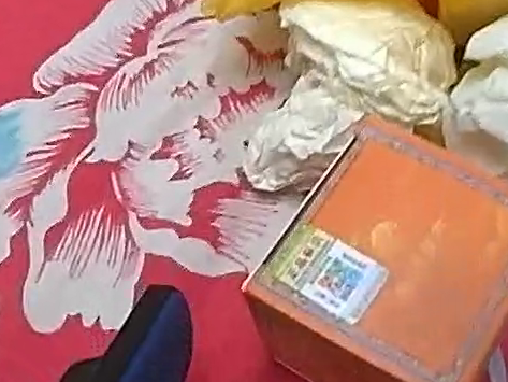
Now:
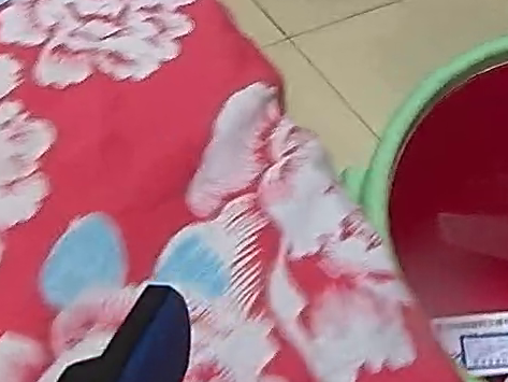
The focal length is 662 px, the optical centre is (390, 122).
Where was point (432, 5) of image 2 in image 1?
out of view
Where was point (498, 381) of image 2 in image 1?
out of view
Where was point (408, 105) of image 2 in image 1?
out of view
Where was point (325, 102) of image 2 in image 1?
out of view
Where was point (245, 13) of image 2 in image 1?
out of view
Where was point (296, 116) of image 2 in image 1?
out of view
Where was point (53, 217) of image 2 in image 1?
out of view
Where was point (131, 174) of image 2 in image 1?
out of view
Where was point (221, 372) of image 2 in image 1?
out of view
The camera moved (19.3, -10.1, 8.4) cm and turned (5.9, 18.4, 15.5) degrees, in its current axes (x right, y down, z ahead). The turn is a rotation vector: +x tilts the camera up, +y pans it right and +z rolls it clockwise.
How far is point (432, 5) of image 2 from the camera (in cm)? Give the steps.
Same point in image 1: out of view, so can't triangulate
Depth ≈ 130.2 cm
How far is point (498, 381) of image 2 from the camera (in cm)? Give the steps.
Same point in image 1: out of view, so can't triangulate
Depth ≈ 45.1 cm
